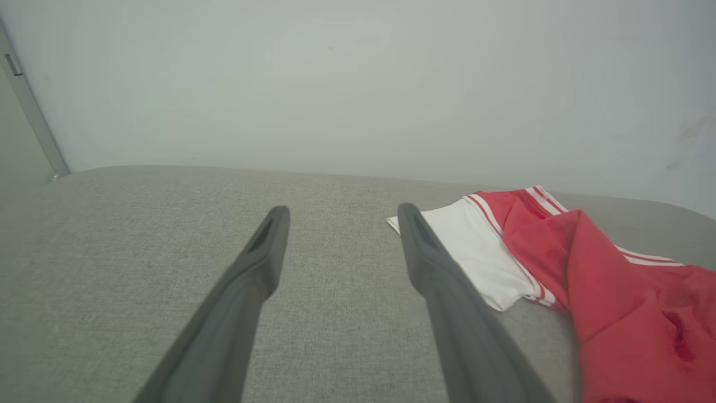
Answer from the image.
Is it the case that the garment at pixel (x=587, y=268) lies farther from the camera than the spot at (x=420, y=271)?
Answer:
yep
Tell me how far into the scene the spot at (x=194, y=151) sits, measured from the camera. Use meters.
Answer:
about 0.548 meters
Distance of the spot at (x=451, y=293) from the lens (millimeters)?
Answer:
about 68 millimeters
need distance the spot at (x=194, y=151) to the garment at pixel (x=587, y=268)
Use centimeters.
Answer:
about 62.7 centimeters
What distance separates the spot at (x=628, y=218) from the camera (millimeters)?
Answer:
about 392 millimeters
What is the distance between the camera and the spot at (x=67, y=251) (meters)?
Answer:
about 0.232 meters
